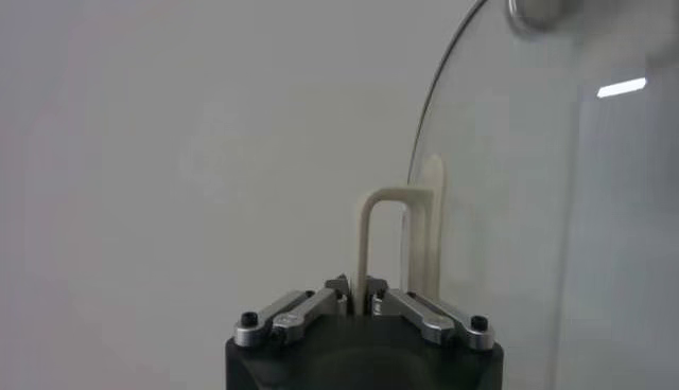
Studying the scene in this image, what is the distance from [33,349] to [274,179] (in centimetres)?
48.4

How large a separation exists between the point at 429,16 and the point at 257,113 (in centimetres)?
31.8

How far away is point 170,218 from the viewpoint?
56.3cm

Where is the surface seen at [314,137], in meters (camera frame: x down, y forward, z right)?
(-0.095, 0.561, -0.043)

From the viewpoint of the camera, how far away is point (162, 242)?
22.18 inches

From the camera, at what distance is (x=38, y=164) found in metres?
0.564

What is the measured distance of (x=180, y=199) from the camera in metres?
0.562

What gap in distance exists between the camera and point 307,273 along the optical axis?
564mm

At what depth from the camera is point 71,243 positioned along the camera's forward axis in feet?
1.854

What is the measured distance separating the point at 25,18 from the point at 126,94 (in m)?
0.202

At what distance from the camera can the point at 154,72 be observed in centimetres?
56.1

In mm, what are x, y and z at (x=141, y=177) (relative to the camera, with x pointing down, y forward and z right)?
(-31, 564, -324)

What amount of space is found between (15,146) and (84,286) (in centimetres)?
25.4

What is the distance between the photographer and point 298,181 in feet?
1.843

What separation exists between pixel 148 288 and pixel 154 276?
2.3 centimetres

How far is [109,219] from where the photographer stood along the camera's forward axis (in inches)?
22.26

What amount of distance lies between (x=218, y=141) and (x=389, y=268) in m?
0.346

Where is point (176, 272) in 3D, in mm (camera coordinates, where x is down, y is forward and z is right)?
(124, 563, -267)
